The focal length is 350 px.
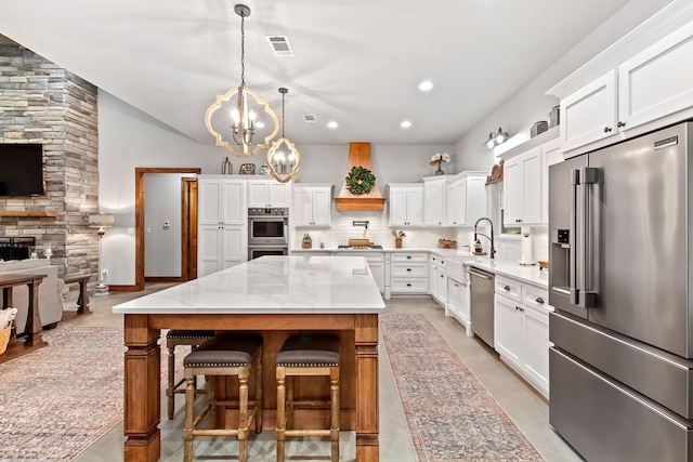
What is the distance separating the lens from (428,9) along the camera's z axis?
8.79 feet

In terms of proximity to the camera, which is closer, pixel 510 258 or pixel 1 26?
pixel 1 26

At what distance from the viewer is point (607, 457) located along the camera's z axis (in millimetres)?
1718

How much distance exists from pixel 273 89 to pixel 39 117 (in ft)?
15.1

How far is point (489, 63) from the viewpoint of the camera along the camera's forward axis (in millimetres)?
3533

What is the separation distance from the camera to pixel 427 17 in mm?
2789

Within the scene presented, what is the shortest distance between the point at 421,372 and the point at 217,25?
342cm

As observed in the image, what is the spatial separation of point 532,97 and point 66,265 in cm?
733

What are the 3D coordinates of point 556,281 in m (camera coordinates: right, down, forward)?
(1.27, 0.31, 2.14)

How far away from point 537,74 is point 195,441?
449 cm

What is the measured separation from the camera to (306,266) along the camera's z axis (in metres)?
3.35

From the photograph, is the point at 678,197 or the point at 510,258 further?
the point at 510,258

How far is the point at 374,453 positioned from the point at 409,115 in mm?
4434

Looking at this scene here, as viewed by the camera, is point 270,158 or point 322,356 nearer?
point 322,356

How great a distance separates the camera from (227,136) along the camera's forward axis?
6.37 metres

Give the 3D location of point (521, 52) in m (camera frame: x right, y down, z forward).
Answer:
(1.64, -1.68, 3.32)

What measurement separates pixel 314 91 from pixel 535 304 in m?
3.30

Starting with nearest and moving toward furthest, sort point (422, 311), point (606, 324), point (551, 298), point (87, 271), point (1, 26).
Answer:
point (606, 324) < point (551, 298) < point (1, 26) < point (422, 311) < point (87, 271)

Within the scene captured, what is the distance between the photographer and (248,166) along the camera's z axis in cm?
657

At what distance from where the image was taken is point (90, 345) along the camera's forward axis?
384 cm

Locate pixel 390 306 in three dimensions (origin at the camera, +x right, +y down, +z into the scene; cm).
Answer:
(71, 123, 572)

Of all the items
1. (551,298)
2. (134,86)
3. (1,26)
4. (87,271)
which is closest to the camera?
(551,298)

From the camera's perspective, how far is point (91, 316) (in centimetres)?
514
